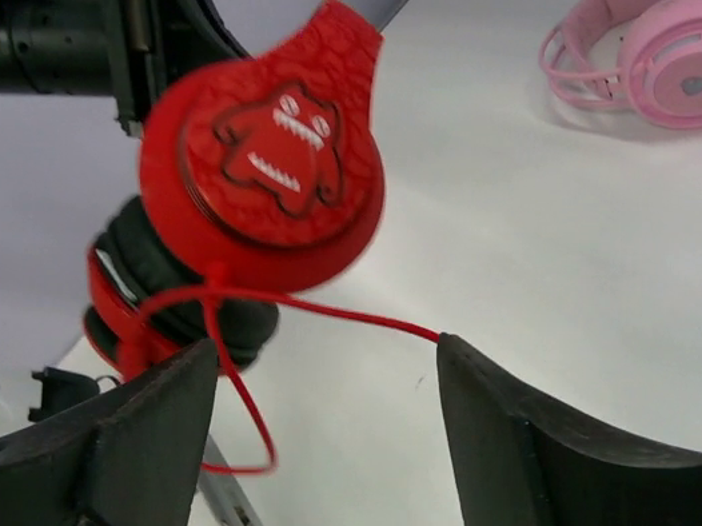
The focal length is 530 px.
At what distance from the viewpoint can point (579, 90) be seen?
0.507 meters

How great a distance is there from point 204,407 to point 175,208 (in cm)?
6.4

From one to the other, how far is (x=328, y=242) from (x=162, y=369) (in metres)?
0.078

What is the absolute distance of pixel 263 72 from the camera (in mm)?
169

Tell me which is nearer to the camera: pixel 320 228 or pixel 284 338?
pixel 320 228

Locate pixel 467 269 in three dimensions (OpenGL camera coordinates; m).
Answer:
(0.106, -0.006, -0.480)

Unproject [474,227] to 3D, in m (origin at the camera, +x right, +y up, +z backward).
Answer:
(0.116, 0.033, -0.501)

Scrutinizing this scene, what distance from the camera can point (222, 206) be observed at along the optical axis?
0.522ft

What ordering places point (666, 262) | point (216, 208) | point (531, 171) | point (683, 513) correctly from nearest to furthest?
point (683, 513) → point (216, 208) → point (666, 262) → point (531, 171)

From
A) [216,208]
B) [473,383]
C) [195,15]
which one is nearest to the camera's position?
[473,383]

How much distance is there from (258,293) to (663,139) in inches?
16.06

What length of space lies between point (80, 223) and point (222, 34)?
514mm

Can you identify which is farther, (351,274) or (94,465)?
(351,274)

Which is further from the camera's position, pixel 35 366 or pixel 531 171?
pixel 35 366

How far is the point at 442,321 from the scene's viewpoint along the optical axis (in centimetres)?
46.5

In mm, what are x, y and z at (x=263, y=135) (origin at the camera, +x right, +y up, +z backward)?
(-27, 39, -164)

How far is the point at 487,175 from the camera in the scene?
52.4 centimetres

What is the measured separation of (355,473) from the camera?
1.422 feet

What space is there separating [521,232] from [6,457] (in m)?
0.450

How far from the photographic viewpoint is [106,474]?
78 millimetres

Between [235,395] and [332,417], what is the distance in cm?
13.5

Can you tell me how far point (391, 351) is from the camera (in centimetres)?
47.8

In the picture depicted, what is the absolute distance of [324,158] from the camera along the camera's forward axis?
0.562 ft
